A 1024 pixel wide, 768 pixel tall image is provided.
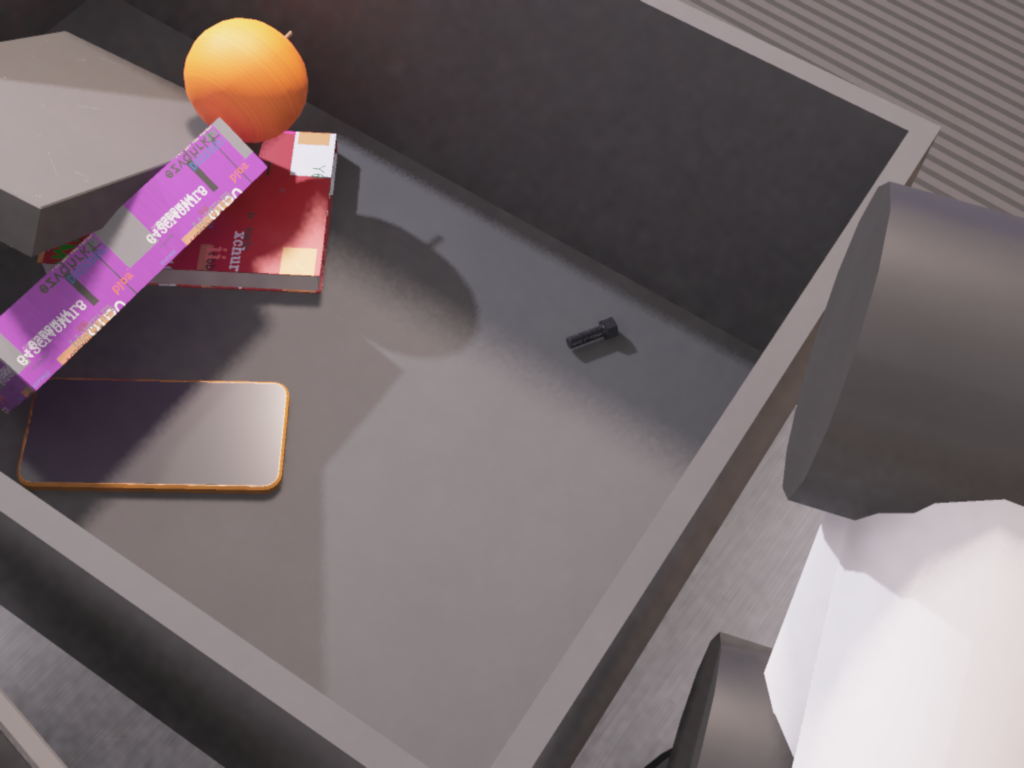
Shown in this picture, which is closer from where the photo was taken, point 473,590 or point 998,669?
point 998,669

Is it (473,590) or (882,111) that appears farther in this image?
(473,590)

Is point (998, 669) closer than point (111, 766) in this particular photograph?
Yes

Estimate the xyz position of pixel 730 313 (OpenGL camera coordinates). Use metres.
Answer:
(0.137, 0.044, -0.781)

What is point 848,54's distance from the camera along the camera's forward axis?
2007mm

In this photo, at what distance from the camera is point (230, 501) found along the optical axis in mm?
715

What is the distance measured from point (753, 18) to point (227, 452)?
1563 millimetres

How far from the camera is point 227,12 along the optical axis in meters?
0.85

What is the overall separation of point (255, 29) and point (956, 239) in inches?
19.21

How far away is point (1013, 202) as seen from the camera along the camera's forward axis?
1.86 meters

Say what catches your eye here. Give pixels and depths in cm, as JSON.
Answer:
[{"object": "box", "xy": [80, 137], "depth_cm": 69.6}, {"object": "bolt", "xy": [594, 333], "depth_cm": 78.0}]

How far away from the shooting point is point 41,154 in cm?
66.1

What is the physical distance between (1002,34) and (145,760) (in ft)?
6.20

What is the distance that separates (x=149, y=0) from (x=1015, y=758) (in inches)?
30.45

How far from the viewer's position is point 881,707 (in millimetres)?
380

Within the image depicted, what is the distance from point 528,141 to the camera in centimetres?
77.1

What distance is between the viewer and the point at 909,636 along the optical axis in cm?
37.7

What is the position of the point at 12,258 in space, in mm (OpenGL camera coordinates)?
(-317, 80, -794)
